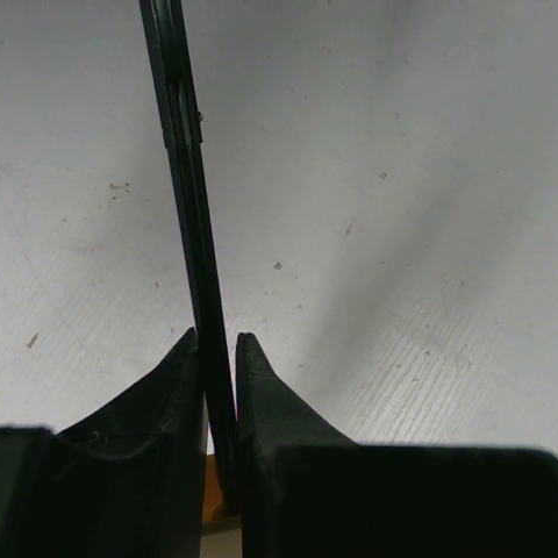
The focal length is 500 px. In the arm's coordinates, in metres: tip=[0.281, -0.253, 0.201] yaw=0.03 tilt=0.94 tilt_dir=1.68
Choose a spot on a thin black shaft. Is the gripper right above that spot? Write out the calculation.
Thin black shaft: pixel (209, 343)
Spot straight below the gripper: (267, 324)
Offset right in the image ≈ -0.001 m
Offset up in the image ≈ 0.001 m
Image right, in the arm's axes = (cos(yaw), sin(yaw)) = (cos(0.03), sin(0.03)) = (1.000, 0.030)
Image up, in the arm's axes = (-sin(yaw), cos(yaw)) = (-0.030, 1.000)
Move = offset right × image right + offset up × image up = -0.001 × (1.000, 0.030) + 0.001 × (-0.030, 1.000) = (-0.001, 0.001) m
New position = tip + move = (0.281, -0.253) + (-0.001, 0.001) = (0.280, -0.252) m
Distance to move = √((-0.001)² + 0.001²) = 0.001 m
Lined up (within 0.02 m)? 0.001 < 0.02, so yes
